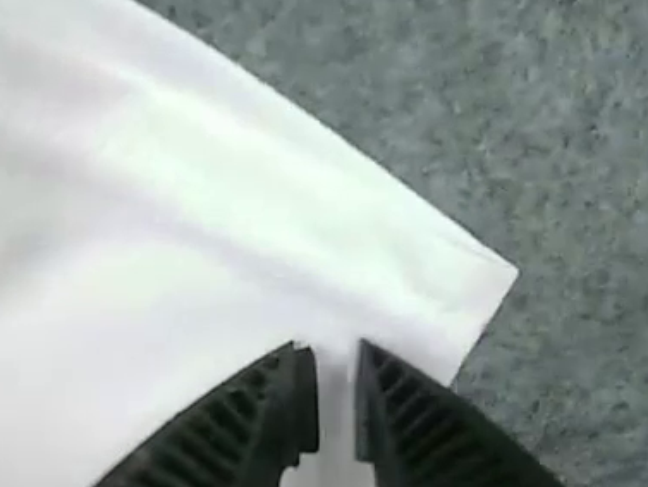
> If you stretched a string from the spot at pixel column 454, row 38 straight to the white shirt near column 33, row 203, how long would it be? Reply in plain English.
Straight line: 67mm.
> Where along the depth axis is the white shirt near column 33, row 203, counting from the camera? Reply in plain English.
Depth: 113mm.
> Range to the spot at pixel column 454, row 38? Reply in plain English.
Depth: 120mm.
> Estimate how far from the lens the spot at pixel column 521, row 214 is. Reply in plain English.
Approximately 129mm.
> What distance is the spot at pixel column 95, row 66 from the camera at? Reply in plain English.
110mm, roughly.
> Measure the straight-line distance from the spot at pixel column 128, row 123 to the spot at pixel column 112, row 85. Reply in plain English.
I get 5mm.
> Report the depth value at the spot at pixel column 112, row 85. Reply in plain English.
The camera is 111mm from the spot at pixel column 112, row 85.
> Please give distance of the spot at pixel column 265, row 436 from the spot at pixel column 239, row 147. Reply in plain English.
About 42mm.
